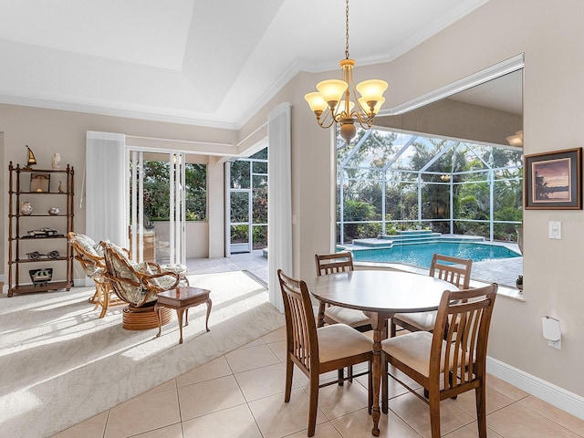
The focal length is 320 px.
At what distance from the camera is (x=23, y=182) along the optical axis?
17.2 feet

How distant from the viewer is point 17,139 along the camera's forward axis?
5133 mm

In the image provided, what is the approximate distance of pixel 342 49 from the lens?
3643 millimetres

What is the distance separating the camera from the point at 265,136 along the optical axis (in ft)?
17.3

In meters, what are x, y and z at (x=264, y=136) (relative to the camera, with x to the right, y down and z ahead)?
(-0.47, -1.40, 5.35)

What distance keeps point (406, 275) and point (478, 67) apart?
1.92 metres

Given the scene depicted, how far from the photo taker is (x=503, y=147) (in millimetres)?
2707

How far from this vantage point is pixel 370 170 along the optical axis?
4.34 m

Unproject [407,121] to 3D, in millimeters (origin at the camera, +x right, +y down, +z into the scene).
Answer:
(1364, -1148, 3738)

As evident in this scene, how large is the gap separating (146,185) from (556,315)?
6.15m

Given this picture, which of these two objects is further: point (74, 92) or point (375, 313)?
point (74, 92)

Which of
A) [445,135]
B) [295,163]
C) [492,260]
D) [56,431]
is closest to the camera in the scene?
[56,431]

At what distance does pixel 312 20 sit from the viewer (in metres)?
3.10

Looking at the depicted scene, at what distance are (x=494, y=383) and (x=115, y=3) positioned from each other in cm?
491

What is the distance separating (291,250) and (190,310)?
1.66m

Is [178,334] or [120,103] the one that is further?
[120,103]

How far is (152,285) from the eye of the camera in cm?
356

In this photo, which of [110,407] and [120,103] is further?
[120,103]

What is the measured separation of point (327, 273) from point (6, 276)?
564 centimetres

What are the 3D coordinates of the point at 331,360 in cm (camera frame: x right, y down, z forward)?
(24, 87, 195)

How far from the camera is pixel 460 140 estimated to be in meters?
3.23

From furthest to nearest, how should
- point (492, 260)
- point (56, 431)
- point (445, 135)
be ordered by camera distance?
point (445, 135) > point (492, 260) > point (56, 431)

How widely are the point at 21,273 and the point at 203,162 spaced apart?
481 cm
